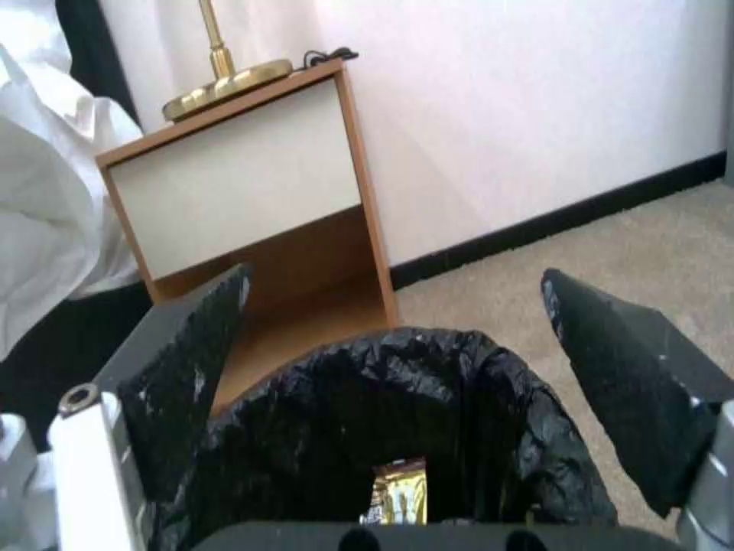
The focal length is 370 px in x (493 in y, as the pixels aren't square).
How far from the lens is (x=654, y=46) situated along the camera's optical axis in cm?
81.1

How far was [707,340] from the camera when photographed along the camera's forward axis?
1.806ft

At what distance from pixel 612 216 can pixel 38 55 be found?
1.21 meters

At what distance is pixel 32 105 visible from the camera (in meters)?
0.38

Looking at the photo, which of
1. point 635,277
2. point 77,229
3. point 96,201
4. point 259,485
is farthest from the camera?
point 635,277

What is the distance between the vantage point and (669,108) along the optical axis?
849mm

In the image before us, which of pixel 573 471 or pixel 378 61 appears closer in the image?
pixel 573 471

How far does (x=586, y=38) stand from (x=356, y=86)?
50.9cm

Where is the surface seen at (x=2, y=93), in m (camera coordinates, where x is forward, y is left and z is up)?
(0.334, 0.332, 0.124)

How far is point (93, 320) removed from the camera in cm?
58.2

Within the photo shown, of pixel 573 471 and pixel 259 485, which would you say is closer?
pixel 573 471

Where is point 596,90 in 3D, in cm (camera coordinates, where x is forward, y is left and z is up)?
(83.6, -51.6, 31.6)

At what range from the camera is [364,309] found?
78.0 centimetres

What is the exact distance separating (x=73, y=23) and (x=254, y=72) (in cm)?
45.4

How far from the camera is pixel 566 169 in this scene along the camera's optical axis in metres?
0.89

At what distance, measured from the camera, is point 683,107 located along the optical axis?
849 millimetres

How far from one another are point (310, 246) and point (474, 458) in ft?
2.22

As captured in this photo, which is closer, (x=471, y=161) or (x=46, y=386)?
(x=46, y=386)

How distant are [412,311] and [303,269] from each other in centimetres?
27.5

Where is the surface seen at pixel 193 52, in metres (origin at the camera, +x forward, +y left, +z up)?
(0.800, 0.382, 0.364)

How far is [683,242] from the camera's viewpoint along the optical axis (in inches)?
29.47

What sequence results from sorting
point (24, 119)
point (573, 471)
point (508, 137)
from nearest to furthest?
point (573, 471)
point (24, 119)
point (508, 137)

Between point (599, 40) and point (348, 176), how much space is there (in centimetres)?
64.9
